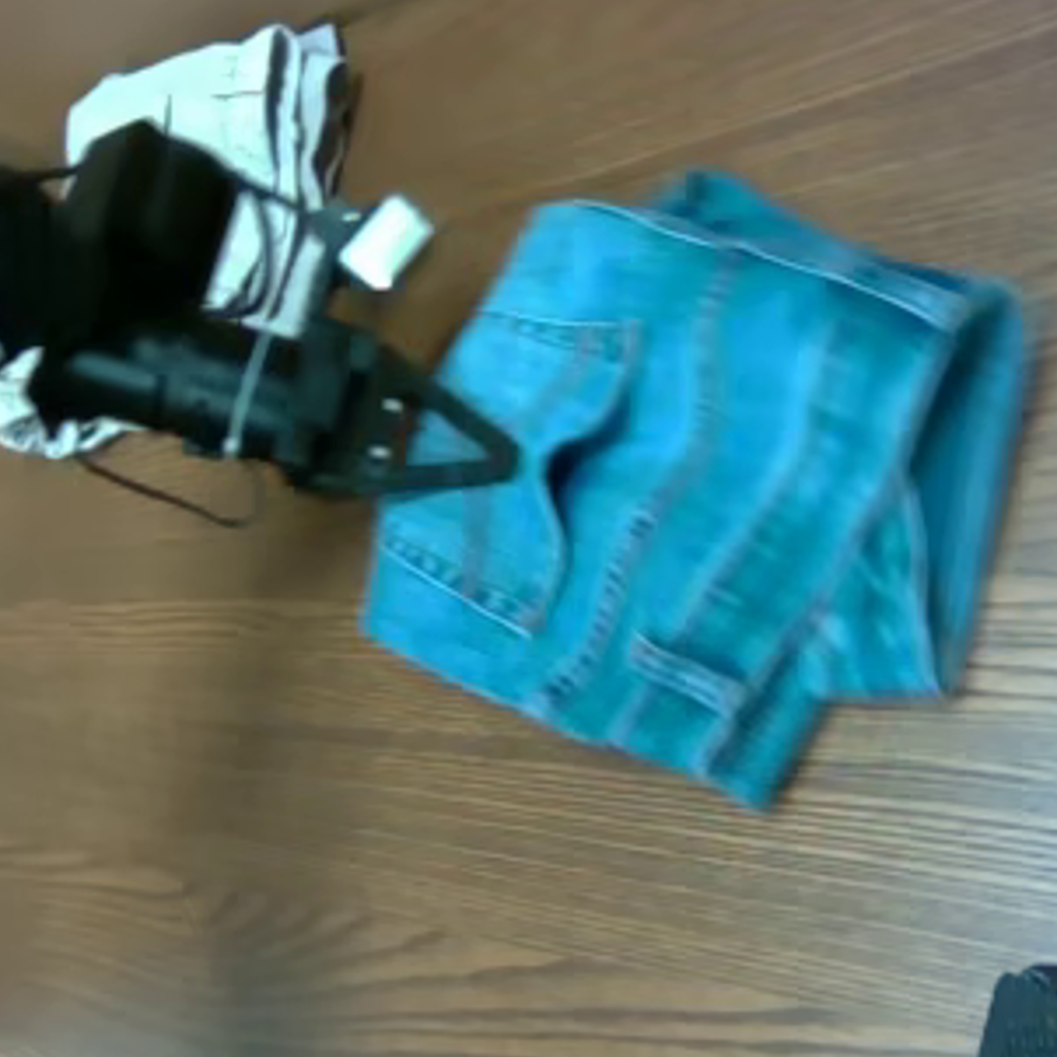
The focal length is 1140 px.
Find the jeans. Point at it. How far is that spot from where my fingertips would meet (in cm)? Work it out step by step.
Where the fingertips would meet: pixel (449, 1023), depth ≈ 9.5 cm
Jeans: pixel (754, 386), depth ≈ 42.7 cm
Ahead = object depth - fingertip depth = 42.7 - 9.5 = 33.2 cm
Right of the fingertips ≈ 11.4 cm
Down from the fingertips ≈ -11.7 cm
Straight-line distance = √(ahead² + right² + down²) = √(33.2² + 11.4² + (-11.7)²) = 37.0 cm
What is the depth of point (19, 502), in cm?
85.5
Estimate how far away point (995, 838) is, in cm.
39.0
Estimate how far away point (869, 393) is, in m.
0.397
